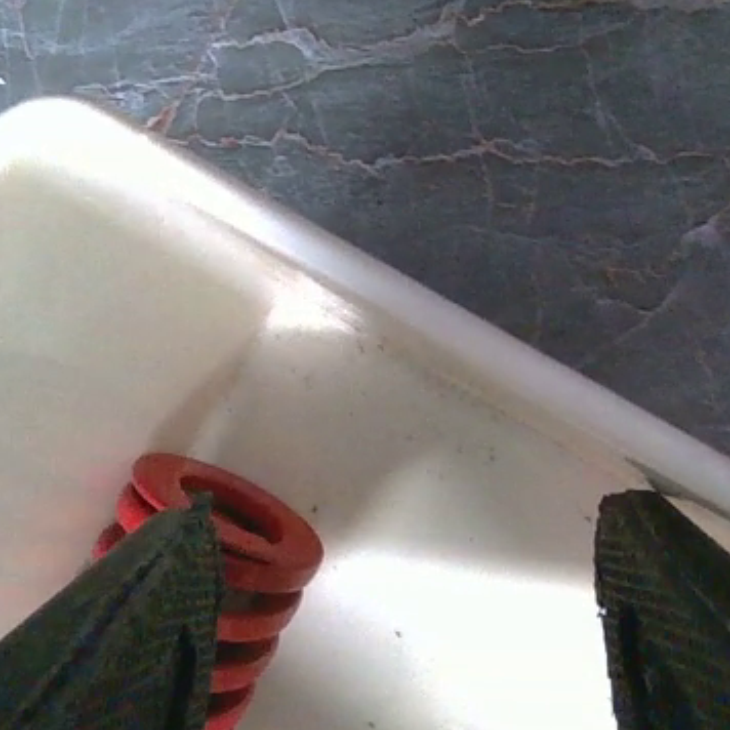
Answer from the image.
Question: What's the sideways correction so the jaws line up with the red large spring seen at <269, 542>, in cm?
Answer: Left by 1.5 cm.

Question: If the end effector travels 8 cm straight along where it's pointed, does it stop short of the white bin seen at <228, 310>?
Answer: No.

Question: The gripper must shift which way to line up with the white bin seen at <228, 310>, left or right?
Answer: Left.

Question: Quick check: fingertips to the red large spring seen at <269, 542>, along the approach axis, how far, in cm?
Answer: 1.9 cm.

